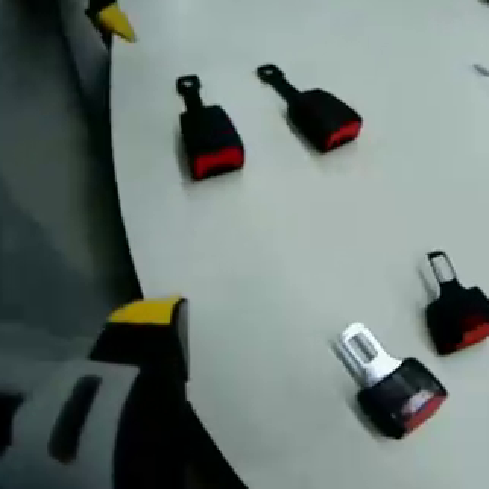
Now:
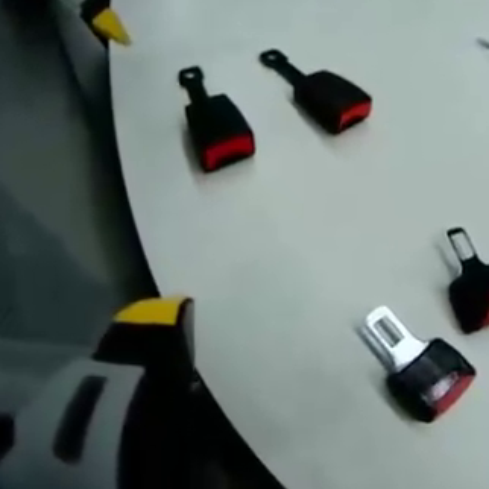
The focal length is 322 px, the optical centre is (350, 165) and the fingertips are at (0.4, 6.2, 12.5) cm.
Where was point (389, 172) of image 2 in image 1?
[375, 193]
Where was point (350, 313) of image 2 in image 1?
[327, 328]
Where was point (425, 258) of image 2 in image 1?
[405, 280]
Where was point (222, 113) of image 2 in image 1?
[215, 123]
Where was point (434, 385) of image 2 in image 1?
[405, 403]
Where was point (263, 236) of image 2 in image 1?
[248, 247]
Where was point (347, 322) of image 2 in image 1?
[323, 337]
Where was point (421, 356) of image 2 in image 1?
[393, 373]
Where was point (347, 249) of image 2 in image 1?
[328, 266]
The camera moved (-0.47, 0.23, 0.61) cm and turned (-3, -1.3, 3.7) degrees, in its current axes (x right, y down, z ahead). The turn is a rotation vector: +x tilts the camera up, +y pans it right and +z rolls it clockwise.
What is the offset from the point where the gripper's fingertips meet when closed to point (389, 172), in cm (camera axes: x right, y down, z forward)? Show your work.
In image 1: (375, 193)
Lens distortion: small
With the camera's turn undone = (375, 193) rotated by (3, 1.3, -3.7) degrees = (383, 174)
Shift in x = 383 − 389 = -6 px, too small to triangulate
Depth ≈ 29.7 cm
Right of the camera = (x − centre x) × depth ÷ focal length = (389 − 350) × 29.7 ÷ 322 = 3.6 cm
Down from the camera = (y − centre y) × depth ÷ focal length = (172 − 165) × 29.7 ÷ 322 = 0.6 cm
From the fingertips = (right, down, depth) − fingertips = (3.6, 0.6, 29.7) − (0.4, 6.2, 12.5) = (3.2, -5.6, 17.2) cm
Between the fingers? no
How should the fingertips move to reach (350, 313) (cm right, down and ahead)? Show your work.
In image 1: (327, 328)
Lens distortion: too large to triangulate
Depth ≈ 20.9 cm
Right of the camera ≈ 0.0 cm
Down from the camera ≈ 10.4 cm
From the fingertips = (right, down, depth) − fingertips = (0.0, 10.4, 20.9) − (0.4, 6.2, 12.5) = (-0.4, 4.2, 8.4) cm
Between the fingers? no
